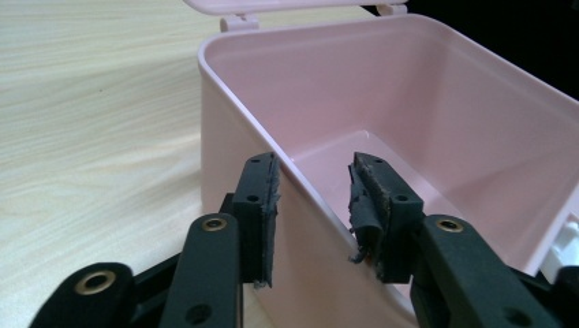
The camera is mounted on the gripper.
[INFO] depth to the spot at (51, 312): 4.9 cm.
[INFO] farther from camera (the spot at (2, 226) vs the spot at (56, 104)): The spot at (56, 104).
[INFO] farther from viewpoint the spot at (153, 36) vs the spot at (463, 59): The spot at (153, 36).
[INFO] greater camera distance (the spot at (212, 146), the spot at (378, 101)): The spot at (378, 101).
